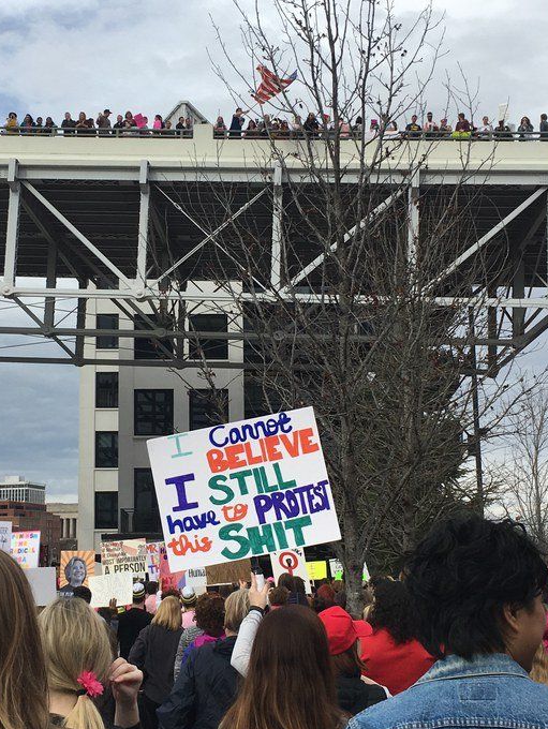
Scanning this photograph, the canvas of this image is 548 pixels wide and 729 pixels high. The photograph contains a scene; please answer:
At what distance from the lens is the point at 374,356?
43.3ft

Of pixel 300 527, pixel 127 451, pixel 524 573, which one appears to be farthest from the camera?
pixel 127 451

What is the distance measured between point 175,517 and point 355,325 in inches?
189

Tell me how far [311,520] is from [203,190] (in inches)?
897

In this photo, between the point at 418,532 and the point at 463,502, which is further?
the point at 463,502

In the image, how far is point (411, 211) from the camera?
14095mm

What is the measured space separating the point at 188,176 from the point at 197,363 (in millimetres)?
14975

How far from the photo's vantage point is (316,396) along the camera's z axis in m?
12.1

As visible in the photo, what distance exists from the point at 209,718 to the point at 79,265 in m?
33.0

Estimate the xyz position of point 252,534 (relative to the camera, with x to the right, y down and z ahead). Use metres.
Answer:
(-0.16, 1.21, 8.38)

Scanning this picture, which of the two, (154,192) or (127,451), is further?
(127,451)

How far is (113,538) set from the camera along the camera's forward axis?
5934 centimetres

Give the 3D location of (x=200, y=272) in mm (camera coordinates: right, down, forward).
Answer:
(-2385, -2947, 37670)

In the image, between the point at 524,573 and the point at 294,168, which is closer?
the point at 524,573

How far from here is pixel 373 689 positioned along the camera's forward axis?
18.4ft

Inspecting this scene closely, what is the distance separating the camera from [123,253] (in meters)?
38.1

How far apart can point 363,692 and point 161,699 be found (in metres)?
4.85

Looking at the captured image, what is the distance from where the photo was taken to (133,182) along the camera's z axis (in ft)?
97.9

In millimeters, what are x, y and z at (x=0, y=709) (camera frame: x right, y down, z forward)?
(-510, 643, 2155)

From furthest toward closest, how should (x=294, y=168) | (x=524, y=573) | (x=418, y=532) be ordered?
(x=294, y=168) > (x=418, y=532) > (x=524, y=573)

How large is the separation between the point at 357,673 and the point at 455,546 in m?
3.16

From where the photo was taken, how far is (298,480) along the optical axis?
8394 mm

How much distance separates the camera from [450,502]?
83.9 feet
